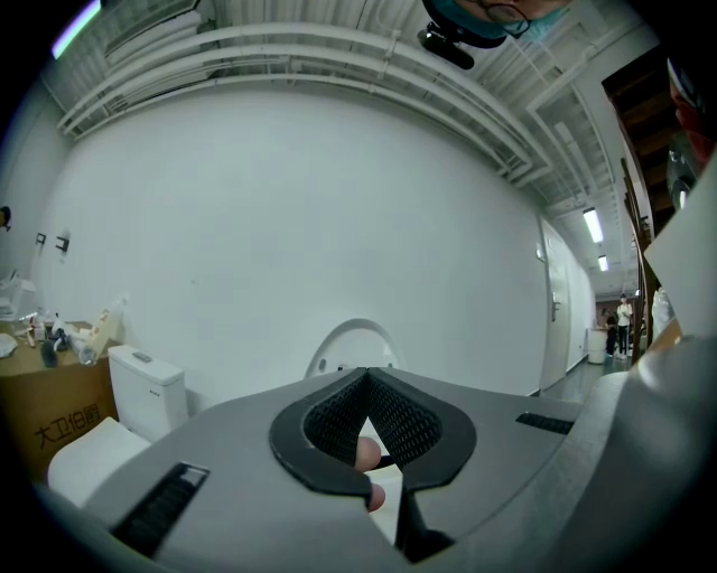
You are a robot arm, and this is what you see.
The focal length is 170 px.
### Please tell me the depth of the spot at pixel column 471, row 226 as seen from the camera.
974 mm

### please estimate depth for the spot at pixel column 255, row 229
641 mm

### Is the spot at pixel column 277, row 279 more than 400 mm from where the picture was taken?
yes

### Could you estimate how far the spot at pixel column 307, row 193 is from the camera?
720 mm

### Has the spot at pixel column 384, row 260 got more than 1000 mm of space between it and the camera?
no

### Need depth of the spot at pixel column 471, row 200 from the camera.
1021 mm

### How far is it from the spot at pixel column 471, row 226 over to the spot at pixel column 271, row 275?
1201 mm

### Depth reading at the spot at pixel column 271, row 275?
636 mm

